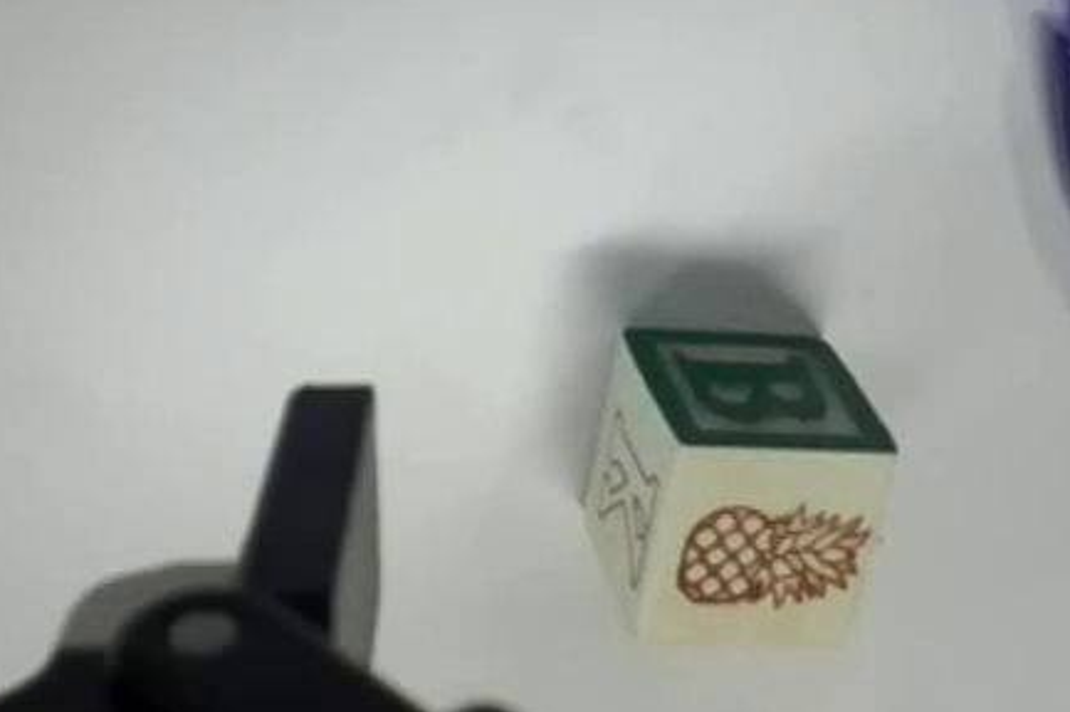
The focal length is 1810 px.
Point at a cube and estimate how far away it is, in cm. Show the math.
Location: (745, 446)
Opposite edges: (731, 645), (745, 331)
Span in pixels = sqrt((745 - 731)^2 + (645 - 331)^2) = 314 px
Physical span ≈ 4.1 cm
Distance = focal length * physical span / span in pixels = 1810 * 4.1 / 314 = 23.6 cm
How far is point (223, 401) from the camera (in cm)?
23.8
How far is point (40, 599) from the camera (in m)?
0.246
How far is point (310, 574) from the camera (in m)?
0.126
